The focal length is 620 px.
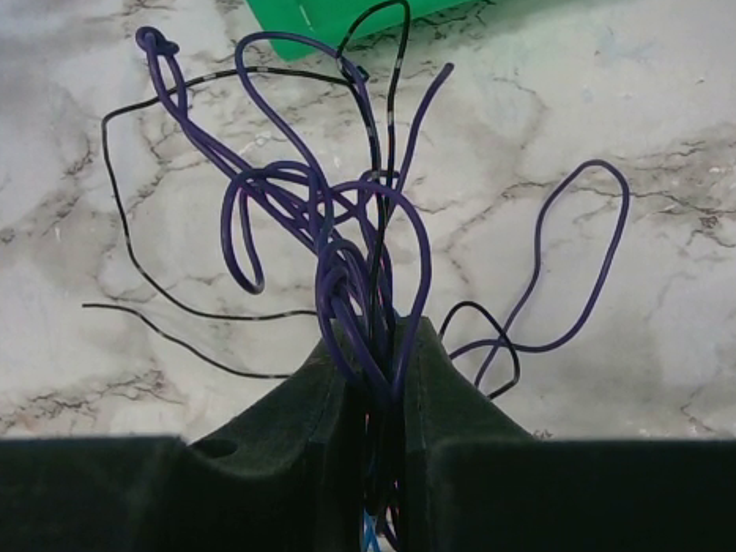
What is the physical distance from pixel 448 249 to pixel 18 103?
0.20 m

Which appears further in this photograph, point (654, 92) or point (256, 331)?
point (256, 331)

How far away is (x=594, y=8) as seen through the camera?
0.21 meters

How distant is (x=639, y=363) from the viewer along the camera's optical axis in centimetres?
21.5

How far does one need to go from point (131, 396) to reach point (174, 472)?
252 mm

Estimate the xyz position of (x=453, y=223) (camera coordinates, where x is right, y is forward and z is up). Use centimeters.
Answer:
(3.2, 23.1, 2.0)

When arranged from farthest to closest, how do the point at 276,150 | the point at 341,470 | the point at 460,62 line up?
the point at 276,150 > the point at 460,62 > the point at 341,470

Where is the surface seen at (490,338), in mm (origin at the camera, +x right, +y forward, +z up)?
(46, 229, -23)

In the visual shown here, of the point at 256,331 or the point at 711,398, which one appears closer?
the point at 711,398

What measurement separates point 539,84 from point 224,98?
0.13 m

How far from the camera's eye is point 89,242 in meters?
0.27

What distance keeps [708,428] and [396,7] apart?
7.09 inches

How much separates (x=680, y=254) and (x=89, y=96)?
0.810 ft

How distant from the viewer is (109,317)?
27.0 cm

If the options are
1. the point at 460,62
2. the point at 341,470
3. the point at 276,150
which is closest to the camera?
the point at 341,470

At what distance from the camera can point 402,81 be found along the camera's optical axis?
0.23m

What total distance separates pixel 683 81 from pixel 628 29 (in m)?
0.03

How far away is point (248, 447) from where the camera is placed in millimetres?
75

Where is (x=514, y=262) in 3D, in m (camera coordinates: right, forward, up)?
(0.054, 0.225, 0.005)

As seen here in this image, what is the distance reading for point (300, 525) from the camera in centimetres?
5.3

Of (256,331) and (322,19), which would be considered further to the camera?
(256,331)

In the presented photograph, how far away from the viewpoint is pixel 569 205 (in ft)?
0.72

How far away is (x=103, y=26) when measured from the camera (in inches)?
10.50
